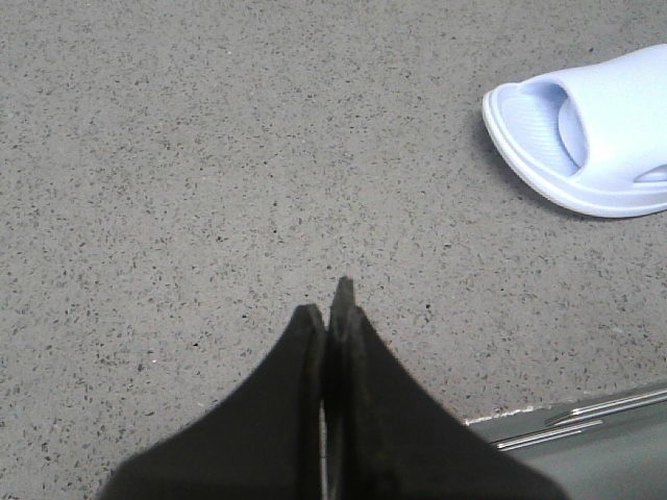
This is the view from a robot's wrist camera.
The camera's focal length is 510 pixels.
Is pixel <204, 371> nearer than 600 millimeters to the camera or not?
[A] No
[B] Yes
B
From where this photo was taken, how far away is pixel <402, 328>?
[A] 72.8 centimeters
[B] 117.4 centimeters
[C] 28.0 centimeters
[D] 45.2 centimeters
C
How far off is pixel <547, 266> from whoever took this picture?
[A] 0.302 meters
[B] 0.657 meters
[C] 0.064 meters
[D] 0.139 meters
A
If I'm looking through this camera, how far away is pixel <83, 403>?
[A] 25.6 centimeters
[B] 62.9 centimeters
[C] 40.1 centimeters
A
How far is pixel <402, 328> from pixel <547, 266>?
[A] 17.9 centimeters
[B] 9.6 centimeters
B
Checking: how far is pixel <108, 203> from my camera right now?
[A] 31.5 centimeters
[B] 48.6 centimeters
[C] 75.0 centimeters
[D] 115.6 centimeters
A
